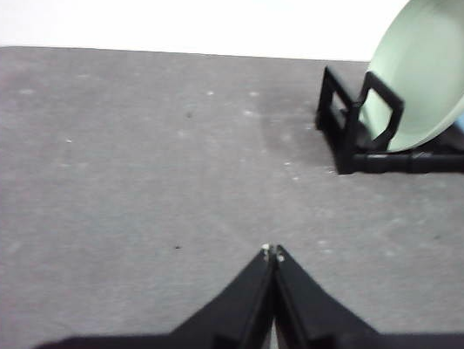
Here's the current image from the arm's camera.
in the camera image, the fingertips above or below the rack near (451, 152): below
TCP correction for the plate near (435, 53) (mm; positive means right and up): (+181, +47)
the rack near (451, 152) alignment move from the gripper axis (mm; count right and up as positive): (+198, -55)
